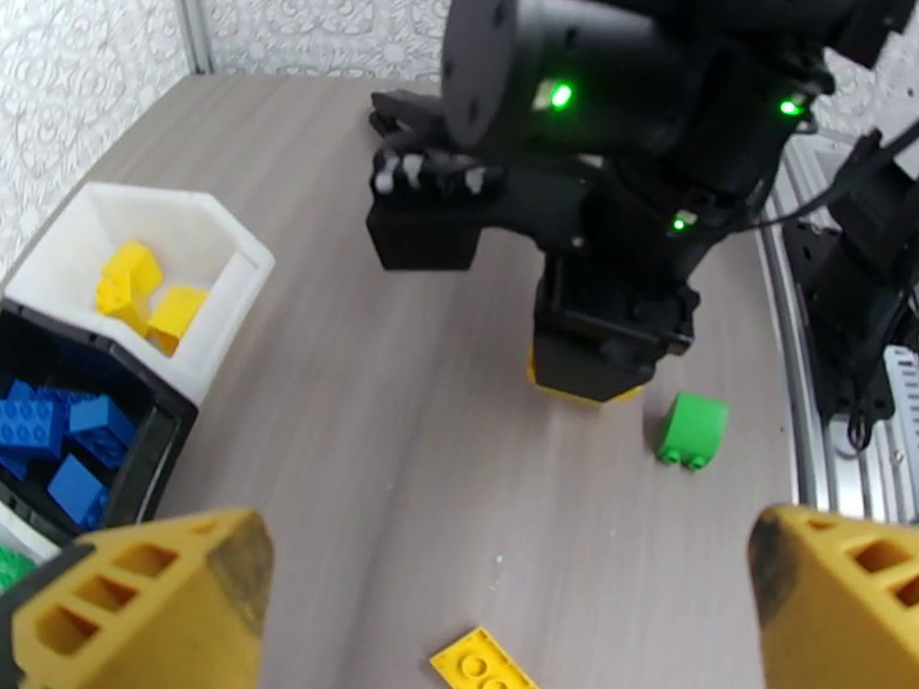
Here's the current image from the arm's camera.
If the image is cropped to the columns between its left edge and the blue brick seen at (81, 495)'s center, is the yellow lego seen at (475, 664)'s center inside the crop?
Options: yes | no
no
If a laser dot intended for the blue brick seen at (81, 495) fell on the yellow lego seen at (475, 664), would the dot be off to the right or left of where it should be?
Options: left | right
right
